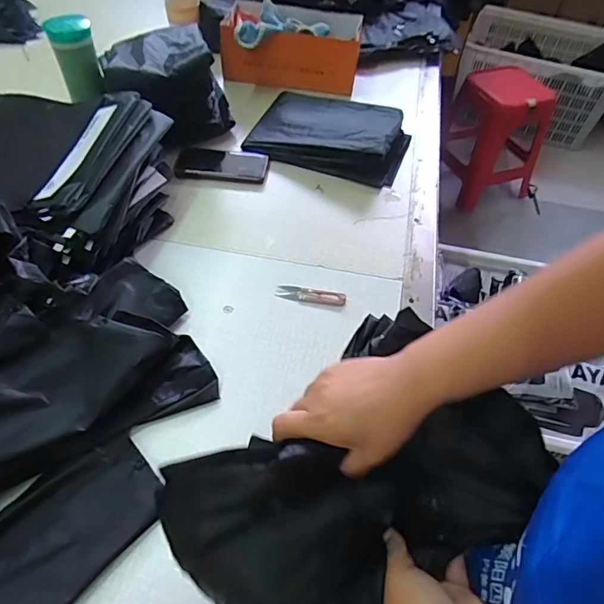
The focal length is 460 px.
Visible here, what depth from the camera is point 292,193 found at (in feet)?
2.797

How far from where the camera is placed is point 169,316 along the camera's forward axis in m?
0.643

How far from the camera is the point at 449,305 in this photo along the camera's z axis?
1159 millimetres

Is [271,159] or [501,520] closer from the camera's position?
[501,520]

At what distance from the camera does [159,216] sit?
0.786m

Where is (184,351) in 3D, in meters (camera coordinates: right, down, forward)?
(-0.155, 0.066, 0.606)

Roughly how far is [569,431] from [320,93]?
1.009 metres

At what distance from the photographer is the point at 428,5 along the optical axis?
154.2cm

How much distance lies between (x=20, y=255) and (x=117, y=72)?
1.406ft

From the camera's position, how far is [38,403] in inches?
19.96

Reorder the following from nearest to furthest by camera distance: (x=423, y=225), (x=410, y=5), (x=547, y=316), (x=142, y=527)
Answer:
(x=547, y=316)
(x=142, y=527)
(x=423, y=225)
(x=410, y=5)

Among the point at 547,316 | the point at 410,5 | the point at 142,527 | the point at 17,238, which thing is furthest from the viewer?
the point at 410,5

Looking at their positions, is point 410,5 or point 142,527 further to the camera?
point 410,5

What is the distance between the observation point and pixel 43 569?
1.451 ft

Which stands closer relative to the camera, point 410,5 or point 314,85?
point 314,85

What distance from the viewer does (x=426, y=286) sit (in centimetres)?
73.4

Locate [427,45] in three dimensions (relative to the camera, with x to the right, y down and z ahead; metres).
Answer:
(0.338, -0.695, 1.308)

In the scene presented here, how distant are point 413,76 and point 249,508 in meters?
1.217

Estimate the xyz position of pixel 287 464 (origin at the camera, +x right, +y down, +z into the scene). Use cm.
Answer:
(-1.1, 12.4, 34.7)

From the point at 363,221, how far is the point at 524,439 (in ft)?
1.746

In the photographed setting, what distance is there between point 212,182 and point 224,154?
0.295 ft

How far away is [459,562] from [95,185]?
0.624m

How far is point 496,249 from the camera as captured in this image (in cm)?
260.9
